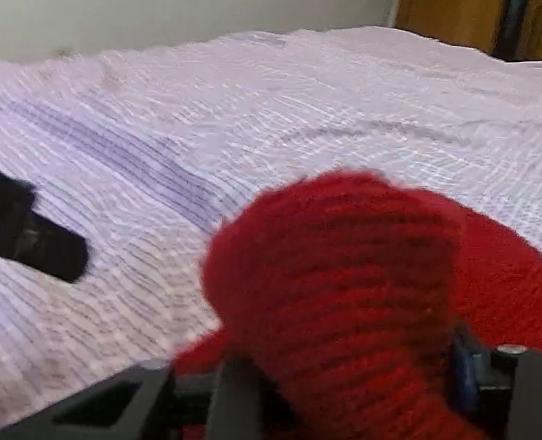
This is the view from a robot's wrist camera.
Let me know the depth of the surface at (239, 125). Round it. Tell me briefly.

51 centimetres from the camera.

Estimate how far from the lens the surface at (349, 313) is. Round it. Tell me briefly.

9 centimetres from the camera.

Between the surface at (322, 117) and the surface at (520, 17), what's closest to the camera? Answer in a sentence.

That would be the surface at (322, 117).

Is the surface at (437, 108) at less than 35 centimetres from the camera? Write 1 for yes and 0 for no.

0

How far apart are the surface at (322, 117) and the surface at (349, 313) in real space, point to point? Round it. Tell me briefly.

Somewhere around 49 centimetres.

